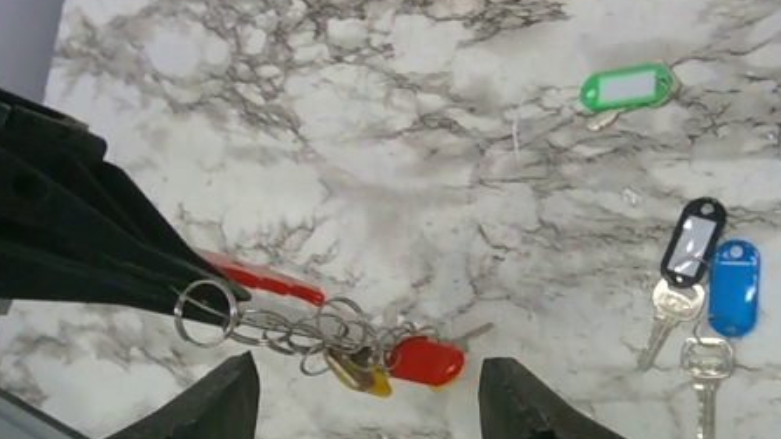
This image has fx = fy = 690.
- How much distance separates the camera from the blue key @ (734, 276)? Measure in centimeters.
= 33.8
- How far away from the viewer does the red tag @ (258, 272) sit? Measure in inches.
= 12.5
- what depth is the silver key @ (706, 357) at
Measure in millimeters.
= 344
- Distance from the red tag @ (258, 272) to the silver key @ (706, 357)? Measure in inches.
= 8.9
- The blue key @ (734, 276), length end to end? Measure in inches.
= 1.9
